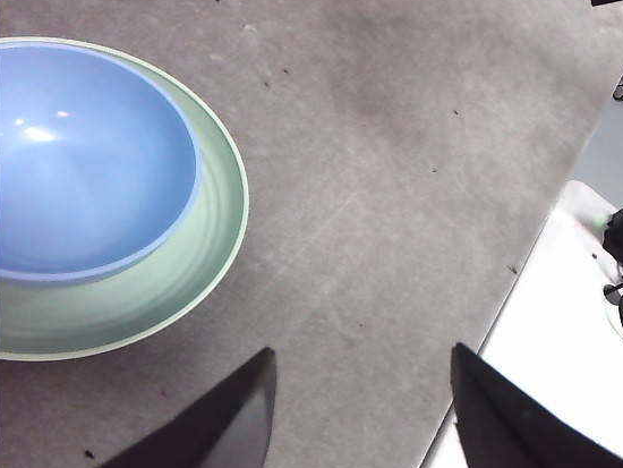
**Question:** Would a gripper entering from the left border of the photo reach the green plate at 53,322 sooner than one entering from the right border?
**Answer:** yes

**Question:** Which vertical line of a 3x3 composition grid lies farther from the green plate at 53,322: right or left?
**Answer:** right

